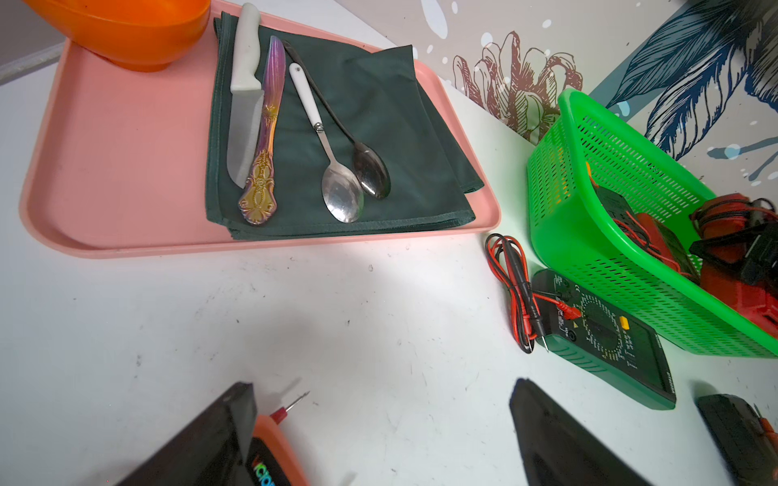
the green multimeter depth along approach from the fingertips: 13.5 cm
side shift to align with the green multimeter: 21.9 cm to the right
